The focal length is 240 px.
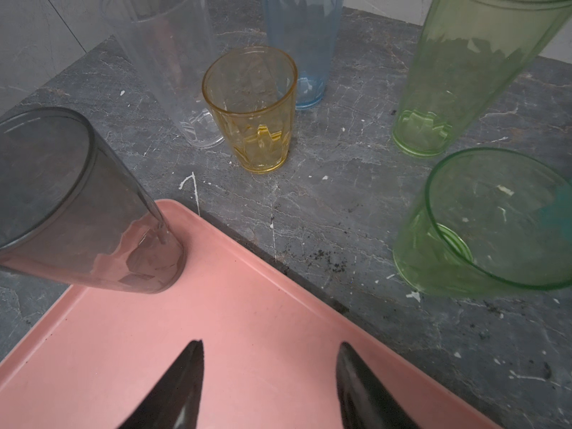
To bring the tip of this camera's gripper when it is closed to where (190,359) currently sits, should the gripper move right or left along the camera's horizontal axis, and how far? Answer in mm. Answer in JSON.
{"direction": "left", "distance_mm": 24}

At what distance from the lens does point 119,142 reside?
1.004 feet

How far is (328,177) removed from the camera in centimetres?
26.7

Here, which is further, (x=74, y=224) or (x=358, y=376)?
(x=74, y=224)

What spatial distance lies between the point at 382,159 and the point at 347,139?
0.046m

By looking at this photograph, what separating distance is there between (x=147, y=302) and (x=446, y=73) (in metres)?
0.309

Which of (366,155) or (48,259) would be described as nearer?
(48,259)

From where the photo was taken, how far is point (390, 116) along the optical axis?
0.300 metres

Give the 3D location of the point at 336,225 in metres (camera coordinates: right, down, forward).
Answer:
(0.049, 0.010, 0.243)

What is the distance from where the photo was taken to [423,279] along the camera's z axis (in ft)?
0.606

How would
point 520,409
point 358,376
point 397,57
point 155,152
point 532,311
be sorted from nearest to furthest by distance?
point 358,376 < point 520,409 < point 532,311 < point 155,152 < point 397,57

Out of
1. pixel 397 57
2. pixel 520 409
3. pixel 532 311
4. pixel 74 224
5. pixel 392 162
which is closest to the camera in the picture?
pixel 74 224

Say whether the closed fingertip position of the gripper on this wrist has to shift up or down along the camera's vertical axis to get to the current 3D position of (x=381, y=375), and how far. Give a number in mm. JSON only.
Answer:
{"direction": "down", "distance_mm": 63}

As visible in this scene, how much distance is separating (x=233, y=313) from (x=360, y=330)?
10.5 centimetres

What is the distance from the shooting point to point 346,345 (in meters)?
0.091

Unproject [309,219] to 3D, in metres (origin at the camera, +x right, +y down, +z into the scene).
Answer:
(0.022, 0.005, 0.247)

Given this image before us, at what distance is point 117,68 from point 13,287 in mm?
333

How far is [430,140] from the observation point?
252 mm

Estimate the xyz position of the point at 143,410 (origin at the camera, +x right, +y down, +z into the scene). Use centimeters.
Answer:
(-3.7, 4.7, 5.9)

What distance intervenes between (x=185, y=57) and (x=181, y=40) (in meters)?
0.013

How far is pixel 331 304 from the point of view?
213 mm

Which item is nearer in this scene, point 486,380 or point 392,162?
point 486,380

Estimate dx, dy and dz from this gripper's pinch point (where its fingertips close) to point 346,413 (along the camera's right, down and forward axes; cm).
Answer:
(2.9, 1.3, -1.1)

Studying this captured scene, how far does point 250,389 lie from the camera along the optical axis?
0.185 meters

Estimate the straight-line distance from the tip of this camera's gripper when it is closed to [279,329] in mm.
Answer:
116

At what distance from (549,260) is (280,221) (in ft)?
0.612

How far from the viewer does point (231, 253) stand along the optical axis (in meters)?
0.231
